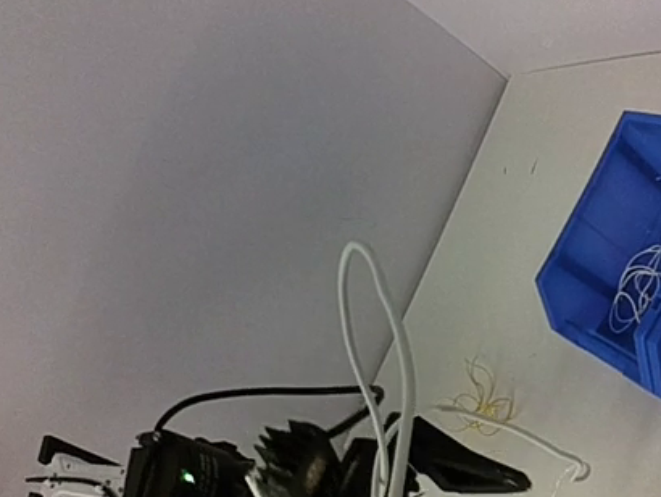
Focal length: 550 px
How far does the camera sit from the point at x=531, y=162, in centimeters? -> 77.6 centimeters.
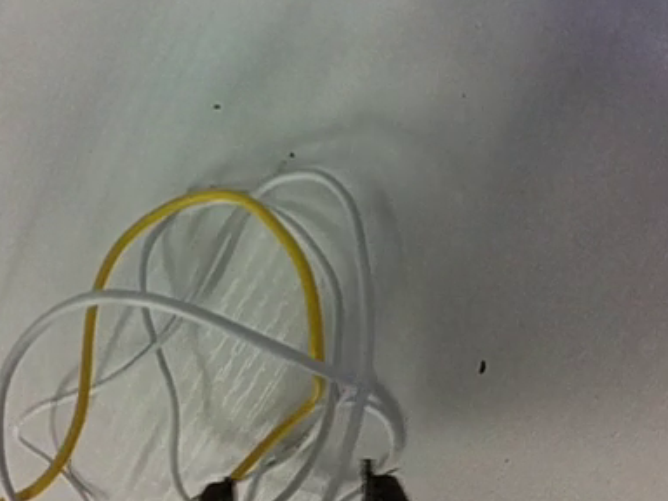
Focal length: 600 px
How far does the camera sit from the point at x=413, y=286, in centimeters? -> 10.7 centimeters.
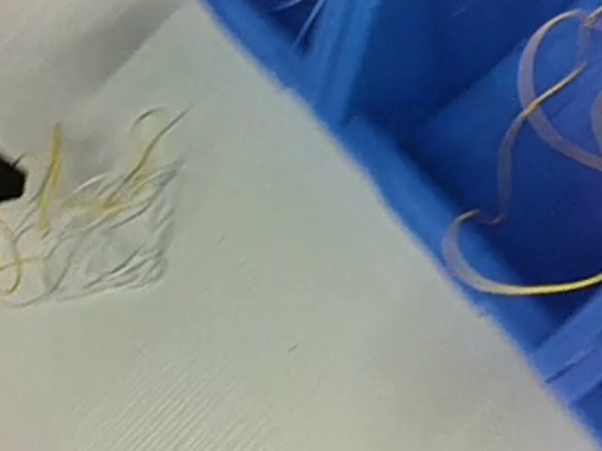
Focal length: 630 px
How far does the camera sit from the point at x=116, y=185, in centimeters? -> 36.3 centimeters.
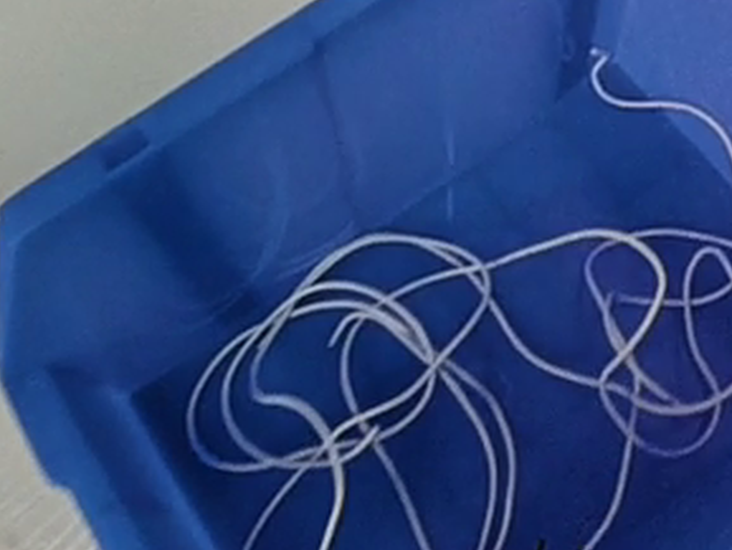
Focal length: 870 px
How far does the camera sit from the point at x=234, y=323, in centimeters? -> 27.3 centimeters.
